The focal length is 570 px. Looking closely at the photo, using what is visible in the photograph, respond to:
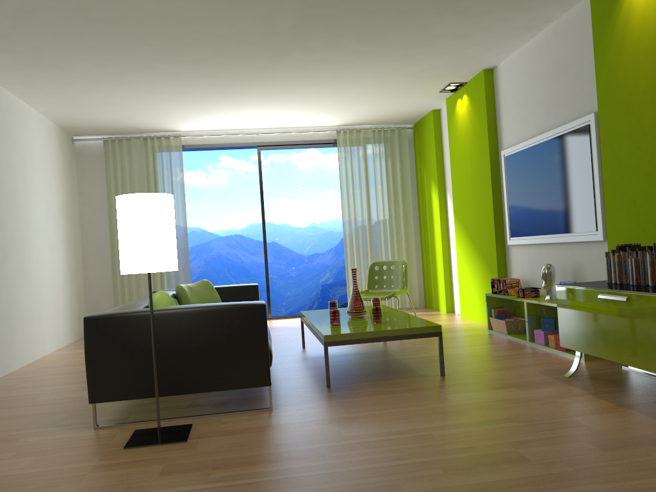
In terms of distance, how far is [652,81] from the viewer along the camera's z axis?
343 centimetres

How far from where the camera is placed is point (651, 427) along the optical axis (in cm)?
257

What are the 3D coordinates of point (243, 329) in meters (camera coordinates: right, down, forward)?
(-0.48, 0.48, 3.24)

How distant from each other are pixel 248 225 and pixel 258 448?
455 inches

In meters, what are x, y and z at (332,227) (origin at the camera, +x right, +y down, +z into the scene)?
(0.12, -0.47, 14.16)

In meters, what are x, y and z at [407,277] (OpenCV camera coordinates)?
(0.83, 0.33, 5.98)

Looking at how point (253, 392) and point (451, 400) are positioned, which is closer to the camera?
point (451, 400)

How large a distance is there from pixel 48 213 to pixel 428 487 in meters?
5.65

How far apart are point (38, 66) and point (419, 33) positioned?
325 cm

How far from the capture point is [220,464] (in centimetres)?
247

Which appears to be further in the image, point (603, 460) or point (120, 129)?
point (120, 129)

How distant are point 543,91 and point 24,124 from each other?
16.5 feet

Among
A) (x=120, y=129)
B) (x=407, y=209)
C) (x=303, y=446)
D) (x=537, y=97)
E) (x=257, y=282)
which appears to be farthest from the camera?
(x=257, y=282)

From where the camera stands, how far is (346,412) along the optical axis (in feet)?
10.3

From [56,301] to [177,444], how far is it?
4.33 meters

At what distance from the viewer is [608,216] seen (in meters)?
3.93

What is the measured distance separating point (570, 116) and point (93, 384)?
3.91 metres

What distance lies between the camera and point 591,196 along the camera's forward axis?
13.9 ft

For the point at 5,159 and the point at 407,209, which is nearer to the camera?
the point at 5,159

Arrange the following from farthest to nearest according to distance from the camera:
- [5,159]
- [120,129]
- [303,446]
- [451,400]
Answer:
[120,129], [5,159], [451,400], [303,446]

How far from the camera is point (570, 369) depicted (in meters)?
3.64

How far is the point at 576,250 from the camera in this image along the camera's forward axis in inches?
178

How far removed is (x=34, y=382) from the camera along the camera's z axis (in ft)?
15.0
